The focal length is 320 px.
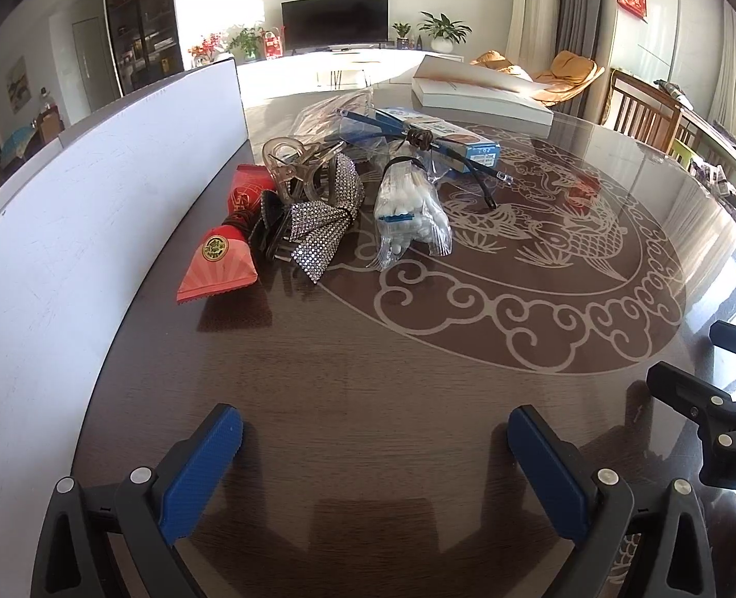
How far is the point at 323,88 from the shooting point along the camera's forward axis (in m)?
2.256

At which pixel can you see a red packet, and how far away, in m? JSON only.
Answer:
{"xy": [225, 248], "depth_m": 0.142}

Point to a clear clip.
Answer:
(287,160)

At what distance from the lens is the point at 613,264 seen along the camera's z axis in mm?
171

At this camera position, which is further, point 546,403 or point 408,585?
point 546,403

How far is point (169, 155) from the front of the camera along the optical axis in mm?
177

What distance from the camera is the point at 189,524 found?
0.059 m

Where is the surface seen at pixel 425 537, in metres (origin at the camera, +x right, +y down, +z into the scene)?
(0.019, 0.080, 0.083)

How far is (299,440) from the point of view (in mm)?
108

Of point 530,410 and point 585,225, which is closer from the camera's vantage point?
point 530,410

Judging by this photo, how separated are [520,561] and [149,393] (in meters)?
0.170

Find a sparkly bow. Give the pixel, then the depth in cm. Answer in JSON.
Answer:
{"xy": [323, 227], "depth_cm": 16.1}

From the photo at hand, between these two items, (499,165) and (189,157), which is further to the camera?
(499,165)

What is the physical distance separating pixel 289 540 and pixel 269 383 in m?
0.064

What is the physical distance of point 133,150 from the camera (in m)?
0.137

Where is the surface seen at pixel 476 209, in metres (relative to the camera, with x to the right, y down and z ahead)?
(0.074, -0.062, 0.203)

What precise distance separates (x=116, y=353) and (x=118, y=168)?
4.11 inches

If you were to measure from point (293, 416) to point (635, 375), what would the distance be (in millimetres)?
168

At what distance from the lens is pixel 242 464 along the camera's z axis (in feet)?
0.330

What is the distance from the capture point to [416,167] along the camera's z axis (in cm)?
17.6
